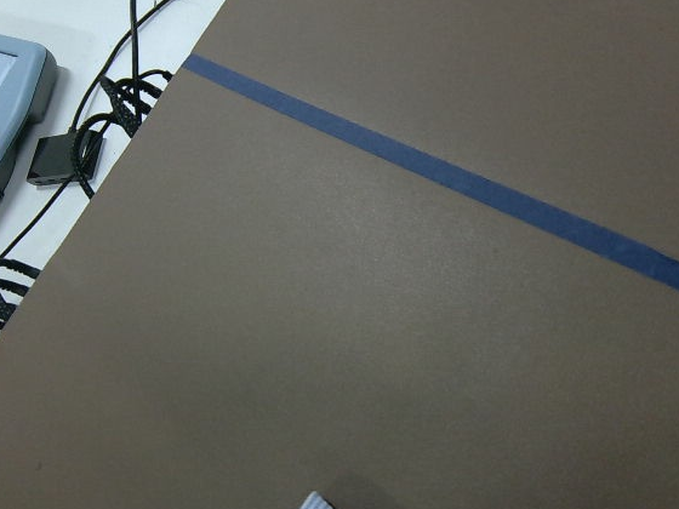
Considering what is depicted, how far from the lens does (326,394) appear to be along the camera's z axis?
223mm

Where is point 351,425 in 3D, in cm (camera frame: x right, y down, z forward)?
(0.4, 6.6, 21.4)

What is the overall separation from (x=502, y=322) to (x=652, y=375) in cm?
5.0

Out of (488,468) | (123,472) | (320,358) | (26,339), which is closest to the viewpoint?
(488,468)

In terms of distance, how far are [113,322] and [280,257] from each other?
0.10 m

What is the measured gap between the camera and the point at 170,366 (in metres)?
0.26

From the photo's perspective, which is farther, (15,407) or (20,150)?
(20,150)

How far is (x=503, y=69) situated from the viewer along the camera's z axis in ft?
0.80

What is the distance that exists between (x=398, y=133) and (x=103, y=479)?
20.6cm

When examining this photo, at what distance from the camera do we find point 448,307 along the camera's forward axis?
0.22 meters

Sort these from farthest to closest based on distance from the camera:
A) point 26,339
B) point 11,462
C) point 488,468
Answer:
point 26,339 > point 11,462 > point 488,468

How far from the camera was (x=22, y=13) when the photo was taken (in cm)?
64.0

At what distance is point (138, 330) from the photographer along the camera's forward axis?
27.5cm

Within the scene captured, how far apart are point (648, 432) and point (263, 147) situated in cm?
20.5

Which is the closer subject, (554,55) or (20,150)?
(554,55)

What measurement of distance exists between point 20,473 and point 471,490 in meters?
0.22

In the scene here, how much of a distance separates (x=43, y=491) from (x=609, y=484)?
9.71 inches

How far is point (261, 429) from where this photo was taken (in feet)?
0.75

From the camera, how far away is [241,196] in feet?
0.91

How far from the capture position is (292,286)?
0.25 m

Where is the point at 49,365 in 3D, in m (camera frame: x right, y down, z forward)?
(-0.152, 0.058, 0.291)

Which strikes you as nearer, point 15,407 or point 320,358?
point 320,358

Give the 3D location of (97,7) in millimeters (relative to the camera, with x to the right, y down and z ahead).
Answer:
(-250, -255, 581)
